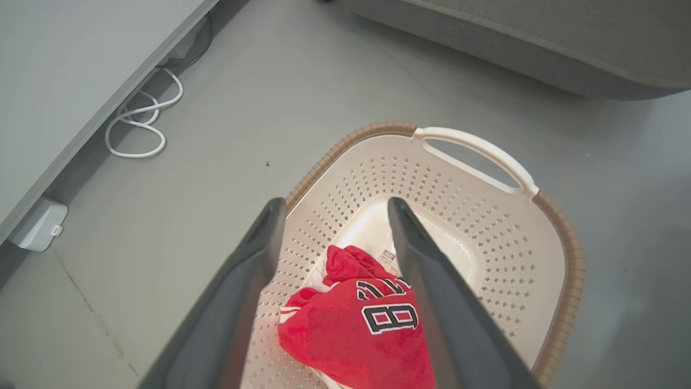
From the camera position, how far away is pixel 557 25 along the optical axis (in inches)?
10.72

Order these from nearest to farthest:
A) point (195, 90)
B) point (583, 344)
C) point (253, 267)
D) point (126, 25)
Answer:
point (253, 267) < point (583, 344) < point (126, 25) < point (195, 90)

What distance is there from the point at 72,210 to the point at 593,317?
837 mm

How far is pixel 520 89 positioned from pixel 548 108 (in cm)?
5.1

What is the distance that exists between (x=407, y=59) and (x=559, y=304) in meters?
0.432

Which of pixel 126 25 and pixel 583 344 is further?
pixel 126 25

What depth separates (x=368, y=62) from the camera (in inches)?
19.19

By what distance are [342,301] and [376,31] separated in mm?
492

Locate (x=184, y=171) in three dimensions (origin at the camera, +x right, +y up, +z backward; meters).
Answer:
(-0.287, 0.027, -0.463)

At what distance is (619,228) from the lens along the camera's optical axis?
1.067 feet

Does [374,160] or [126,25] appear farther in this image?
[126,25]

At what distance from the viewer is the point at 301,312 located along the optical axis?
269 millimetres

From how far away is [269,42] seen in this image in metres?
0.547

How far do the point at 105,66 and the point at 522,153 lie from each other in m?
0.679

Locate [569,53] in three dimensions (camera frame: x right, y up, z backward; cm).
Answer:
(25.3, 15.2, -28.7)

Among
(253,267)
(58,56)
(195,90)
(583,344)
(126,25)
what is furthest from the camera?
(195,90)

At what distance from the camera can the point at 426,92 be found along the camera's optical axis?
0.446 m

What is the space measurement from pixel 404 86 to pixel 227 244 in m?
0.392

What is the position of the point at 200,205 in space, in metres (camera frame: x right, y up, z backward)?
(-0.242, -0.031, -0.435)

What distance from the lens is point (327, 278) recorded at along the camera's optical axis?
0.317m

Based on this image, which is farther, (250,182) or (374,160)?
(250,182)

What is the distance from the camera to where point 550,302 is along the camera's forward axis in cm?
19.5

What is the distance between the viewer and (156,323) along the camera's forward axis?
0.376m
